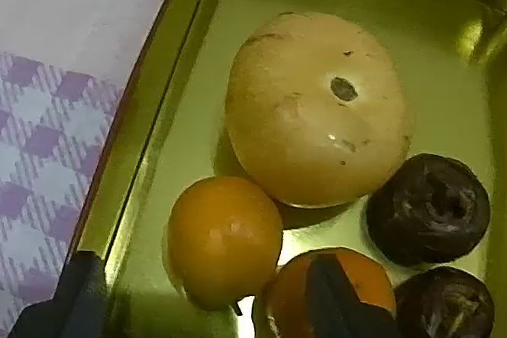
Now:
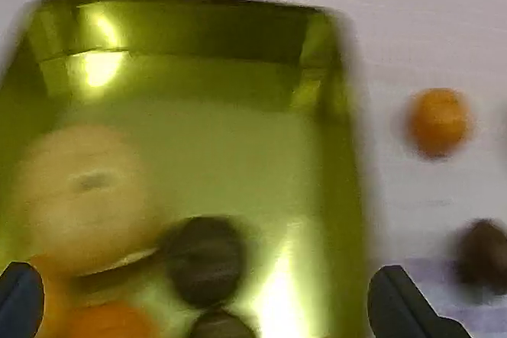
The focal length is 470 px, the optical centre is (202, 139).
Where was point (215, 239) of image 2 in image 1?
[458, 185]
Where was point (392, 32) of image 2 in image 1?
out of view
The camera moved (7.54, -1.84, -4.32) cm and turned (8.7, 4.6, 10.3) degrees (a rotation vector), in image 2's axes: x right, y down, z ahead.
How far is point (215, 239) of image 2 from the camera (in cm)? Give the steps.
In image 1: (458, 185)
Lens distortion: too large to triangulate
Depth by eye ≈ 19.3 cm
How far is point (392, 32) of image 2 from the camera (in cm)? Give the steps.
In image 1: out of view, so can't triangulate
Depth by eye ≈ 30.0 cm
